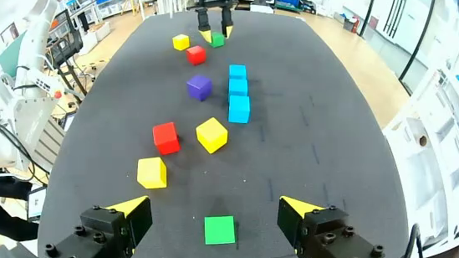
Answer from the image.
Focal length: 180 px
The horizontal direction the red cube at (164, 134) must move in the image to reach the blue cube at (238, 103) is right.
In this shot, the vertical image direction of the purple cube at (200, 85) with respect to the red cube at (164, 134) is up.
Vertical direction in the photo, the green cube at (218, 227) to the yellow cube at (211, 132): up.
The way the blue cube at (238, 103) must go, vertically in the frame, to land at the green cube at (218, 227) is down.
toward the blue cube at (238, 103), the camera-relative depth direction for the green cube at (218, 227): farther
